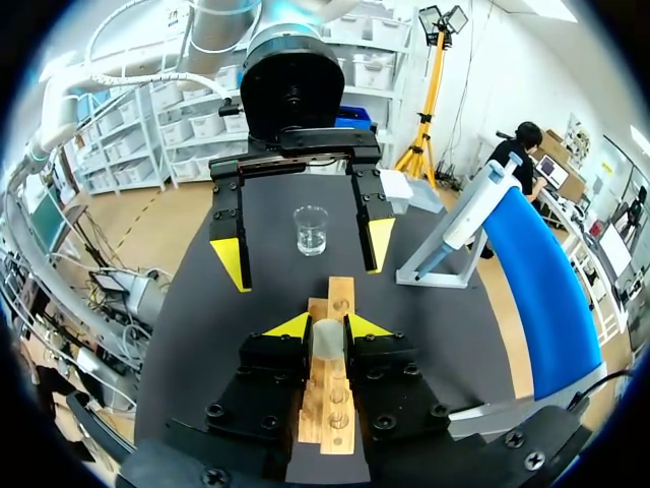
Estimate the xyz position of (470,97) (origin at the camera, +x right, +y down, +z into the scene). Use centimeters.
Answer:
(157.2, -155.5, 160.8)

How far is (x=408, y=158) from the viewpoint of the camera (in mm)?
1668

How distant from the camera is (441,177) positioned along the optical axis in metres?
2.278

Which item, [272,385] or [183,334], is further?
[183,334]

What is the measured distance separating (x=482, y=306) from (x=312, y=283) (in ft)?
1.194

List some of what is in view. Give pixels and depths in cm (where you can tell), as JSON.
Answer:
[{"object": "pipette", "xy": [473, 211], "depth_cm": 20.8}, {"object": "grey stopper", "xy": [327, 341]}]

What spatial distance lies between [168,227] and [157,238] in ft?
0.486

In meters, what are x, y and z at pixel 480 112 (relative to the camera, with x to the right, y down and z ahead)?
(1.776, -1.461, 1.720)

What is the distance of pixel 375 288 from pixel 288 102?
0.349 meters

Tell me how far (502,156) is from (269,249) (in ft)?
5.201

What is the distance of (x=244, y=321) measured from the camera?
0.328 meters

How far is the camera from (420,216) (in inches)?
21.67

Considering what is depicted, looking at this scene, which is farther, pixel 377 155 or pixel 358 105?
pixel 358 105

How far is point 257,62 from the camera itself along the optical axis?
0.084 metres

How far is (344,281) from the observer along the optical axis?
0.300m

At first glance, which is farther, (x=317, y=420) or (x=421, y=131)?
(x=421, y=131)

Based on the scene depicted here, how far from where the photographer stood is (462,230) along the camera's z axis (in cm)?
22.7

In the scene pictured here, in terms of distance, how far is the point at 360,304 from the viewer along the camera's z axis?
1.200 ft
